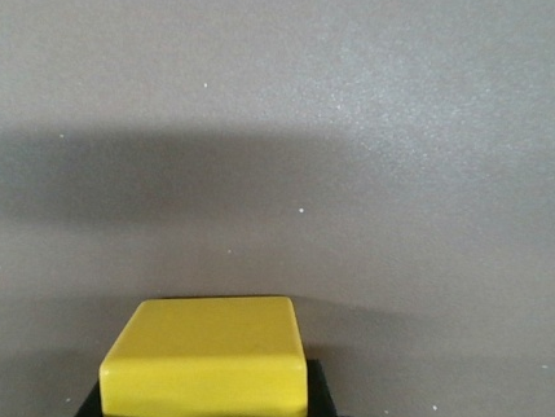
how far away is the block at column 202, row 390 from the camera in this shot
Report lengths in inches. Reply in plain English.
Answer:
The block at column 202, row 390 sits 4.6 in from the camera.
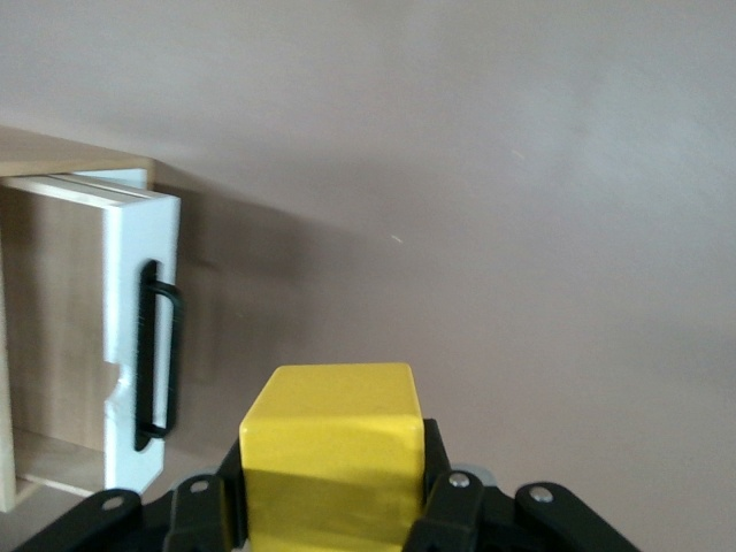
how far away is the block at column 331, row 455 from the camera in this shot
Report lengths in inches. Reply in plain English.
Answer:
The block at column 331, row 455 sits 4.7 in from the camera.
